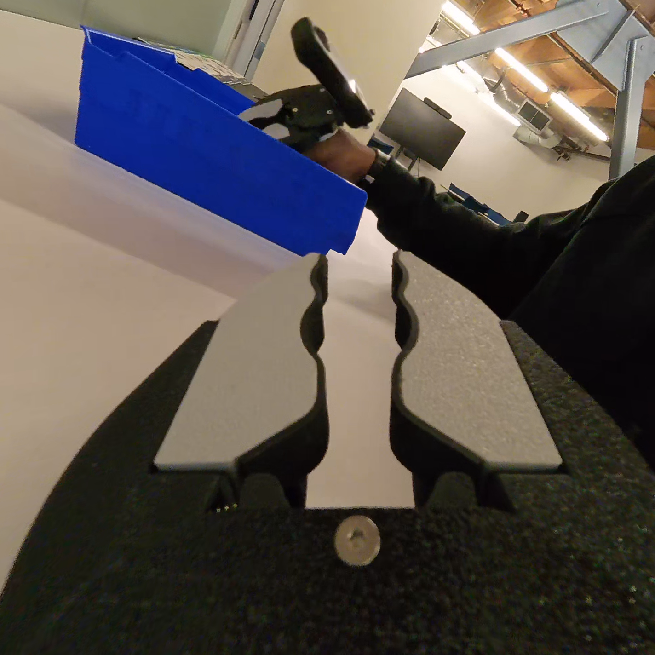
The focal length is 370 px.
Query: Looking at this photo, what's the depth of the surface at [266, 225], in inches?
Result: 15.8in
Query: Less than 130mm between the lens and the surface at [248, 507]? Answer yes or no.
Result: Yes
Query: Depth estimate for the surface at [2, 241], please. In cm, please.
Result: 22.4cm
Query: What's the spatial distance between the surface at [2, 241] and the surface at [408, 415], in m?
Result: 0.258m
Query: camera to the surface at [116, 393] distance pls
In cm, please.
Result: 18.6cm
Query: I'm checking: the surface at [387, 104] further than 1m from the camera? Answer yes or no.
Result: Yes
